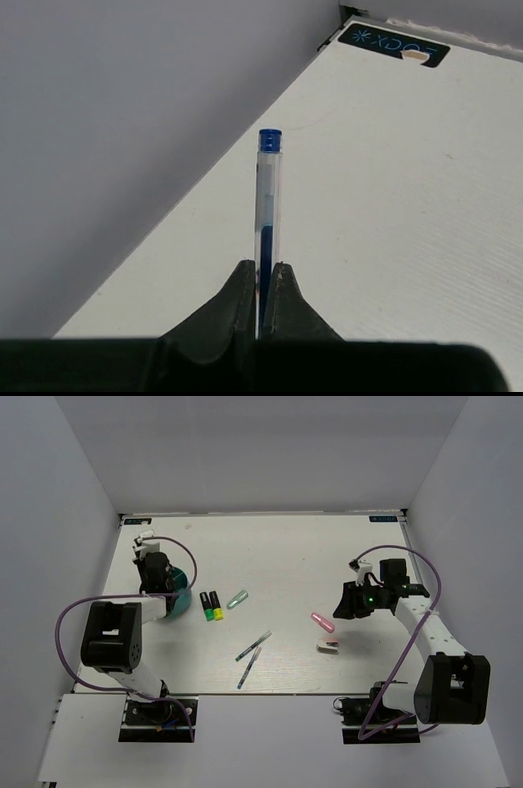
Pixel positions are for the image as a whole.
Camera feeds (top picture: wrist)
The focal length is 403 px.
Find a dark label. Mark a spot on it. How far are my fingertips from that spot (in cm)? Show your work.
Where the fingertips would meet: at (266, 271), depth ≈ 14.9 cm
Dark label: at (393, 41), depth ≈ 40.7 cm
Forward = object depth - fingertip depth = 40.7 - 14.9 = 25.8 cm
Right of the fingertips ≈ 12.0 cm
Down from the fingertips ≈ -20.6 cm
Straight-line distance = sqrt(forward^2 + right^2 + down^2) = sqrt(25.8^2 + 12.0^2 + (-20.6)^2) = 35.1 cm
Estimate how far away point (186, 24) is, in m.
0.321
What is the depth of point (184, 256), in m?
0.320
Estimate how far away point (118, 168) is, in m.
0.330
